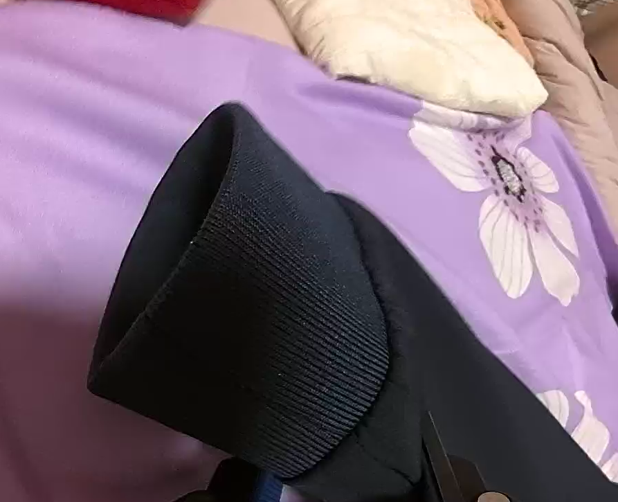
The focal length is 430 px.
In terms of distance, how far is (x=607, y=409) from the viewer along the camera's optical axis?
0.28 meters

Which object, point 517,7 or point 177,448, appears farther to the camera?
point 517,7

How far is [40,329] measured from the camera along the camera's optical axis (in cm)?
9.6

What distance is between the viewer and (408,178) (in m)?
0.23

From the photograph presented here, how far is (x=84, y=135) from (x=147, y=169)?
0.084ft

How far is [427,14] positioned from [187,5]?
18.9cm

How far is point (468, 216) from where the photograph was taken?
0.25 m

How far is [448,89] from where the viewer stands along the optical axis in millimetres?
253

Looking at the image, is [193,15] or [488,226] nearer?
[193,15]

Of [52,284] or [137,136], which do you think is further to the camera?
[137,136]

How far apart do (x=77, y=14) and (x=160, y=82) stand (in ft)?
0.17

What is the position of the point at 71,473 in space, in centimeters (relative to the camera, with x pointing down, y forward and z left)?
(5.3, 8.5, 6.2)

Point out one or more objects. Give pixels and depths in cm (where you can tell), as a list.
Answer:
- purple floral bedspread (7, 186): 10.4 cm
- ribbed cuff (250, 318)

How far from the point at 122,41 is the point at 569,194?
1.510 ft

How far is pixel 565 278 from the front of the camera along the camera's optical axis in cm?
32.5

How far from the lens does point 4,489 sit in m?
0.07

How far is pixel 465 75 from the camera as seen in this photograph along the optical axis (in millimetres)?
266

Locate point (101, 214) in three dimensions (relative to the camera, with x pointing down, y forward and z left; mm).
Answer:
(-13, 119, 63)
